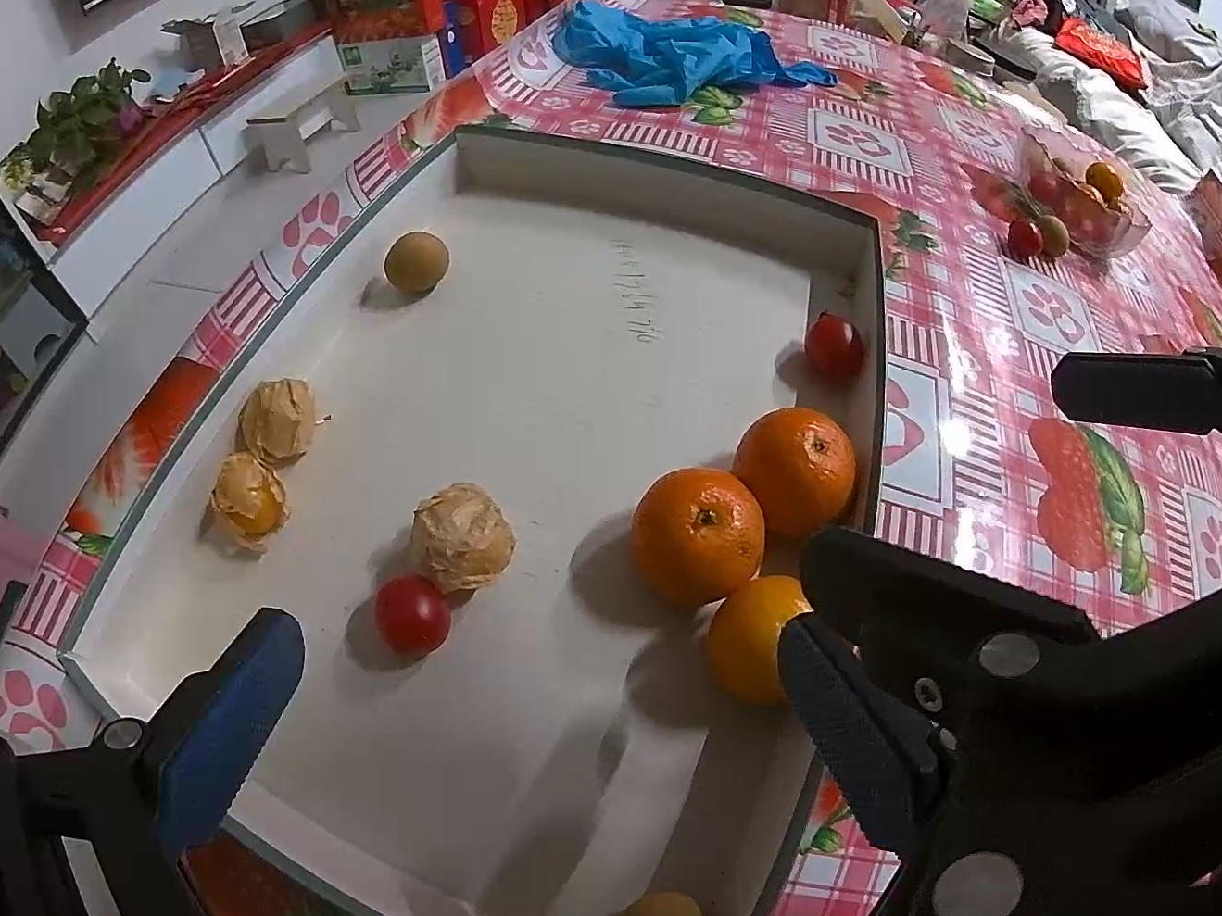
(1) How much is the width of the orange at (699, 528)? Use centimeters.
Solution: About 3.7 cm.
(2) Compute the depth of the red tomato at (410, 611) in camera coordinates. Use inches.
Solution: About 5.8 in from the camera.
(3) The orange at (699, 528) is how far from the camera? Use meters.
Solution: I'd estimate 0.141 m.
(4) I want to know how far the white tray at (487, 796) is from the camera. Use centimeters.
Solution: It's about 13.6 cm away.
